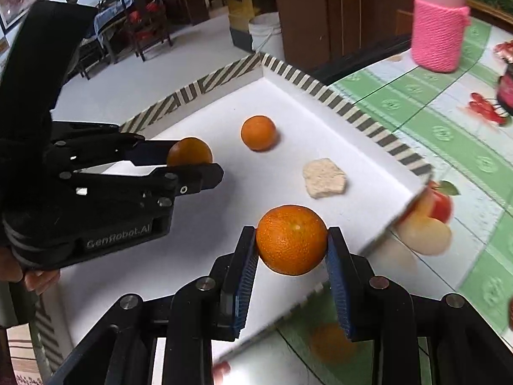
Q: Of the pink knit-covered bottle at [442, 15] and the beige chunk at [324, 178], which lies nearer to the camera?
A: The beige chunk.
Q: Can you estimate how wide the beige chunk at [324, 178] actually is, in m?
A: About 0.031 m.
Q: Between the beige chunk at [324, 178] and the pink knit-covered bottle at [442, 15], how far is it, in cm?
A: About 26.6 cm.
